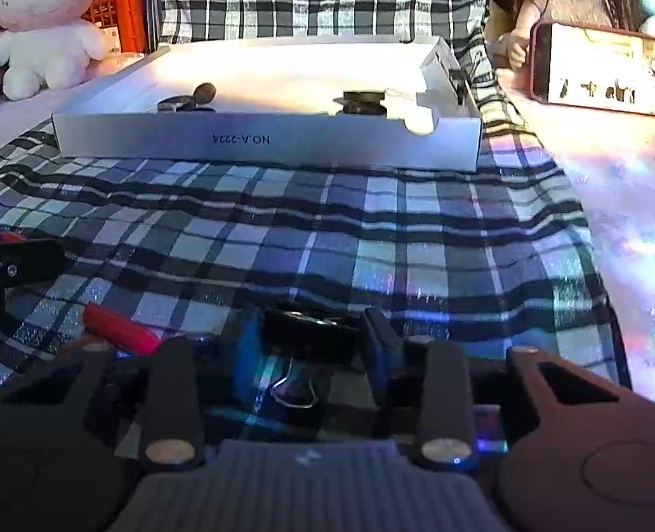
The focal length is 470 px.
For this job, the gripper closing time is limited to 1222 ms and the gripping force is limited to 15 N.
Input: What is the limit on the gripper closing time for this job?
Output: 1222 ms
Input: For this image, determine the depth of pixel (x=49, y=503). In millimetres, please. Roughly is fine.
Output: Approximately 45 millimetres.
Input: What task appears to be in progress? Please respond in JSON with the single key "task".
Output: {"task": "collecting black binder clips into a white box"}
Input: What depth does the camera see the black binder clip @ (x=308, y=330) at, in millimetres? Roughly is fine.
Output: Approximately 154 millimetres.
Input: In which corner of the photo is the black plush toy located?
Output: Upper left, but the plush toy is pale, not black.
Input: the plaid cloth @ (x=315, y=235) further from lens than pixel (x=496, y=160)
Reply YES or NO.
Output: NO.
Input: Calculate the distance from the black binder clip @ (x=308, y=330) to the plaid cloth @ (x=315, y=235). In millimetres, please. Roughly is fine.
Output: Approximately 83 millimetres.
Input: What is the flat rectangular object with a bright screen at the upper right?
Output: A phone
